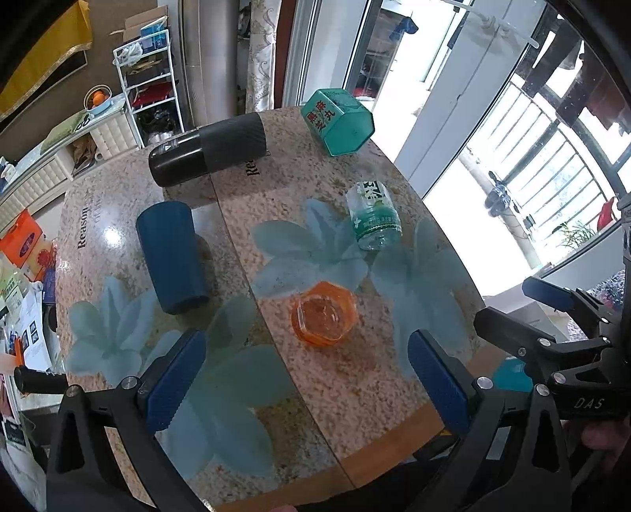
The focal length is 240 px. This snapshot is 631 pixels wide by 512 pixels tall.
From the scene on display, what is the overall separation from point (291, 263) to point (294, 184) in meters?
0.134

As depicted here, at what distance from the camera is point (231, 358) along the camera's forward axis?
250mm

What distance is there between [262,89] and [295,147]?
121.4cm

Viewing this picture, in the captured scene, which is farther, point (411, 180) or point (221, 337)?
point (411, 180)

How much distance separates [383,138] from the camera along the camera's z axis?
5.603 feet

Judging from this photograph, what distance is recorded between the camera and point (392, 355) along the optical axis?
27.9 cm

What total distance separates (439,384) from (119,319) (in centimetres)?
34.2

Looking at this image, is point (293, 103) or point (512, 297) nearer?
point (512, 297)

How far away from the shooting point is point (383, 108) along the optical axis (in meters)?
1.716

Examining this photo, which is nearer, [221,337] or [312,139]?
[221,337]

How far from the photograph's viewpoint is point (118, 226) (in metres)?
0.288

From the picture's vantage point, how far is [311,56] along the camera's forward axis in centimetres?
114.2

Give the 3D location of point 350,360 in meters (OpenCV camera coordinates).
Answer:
(0.048, 0.118, 0.270)

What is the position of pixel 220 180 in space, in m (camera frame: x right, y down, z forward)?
(-0.142, -0.128, 0.347)

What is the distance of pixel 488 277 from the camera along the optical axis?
133.7 centimetres

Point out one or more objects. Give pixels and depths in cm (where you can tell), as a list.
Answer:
- small orange glass cup (323,315)
- white shelf rack (146,79)
- dark blue cup (171,252): 22.6 cm
- black tumbler (207,148): 29.1 cm
- clear green-labelled cup (374,221)
- speckled table (355,394): 25.3 cm

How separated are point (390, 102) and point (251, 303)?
2.214 metres

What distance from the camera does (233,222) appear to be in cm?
32.1
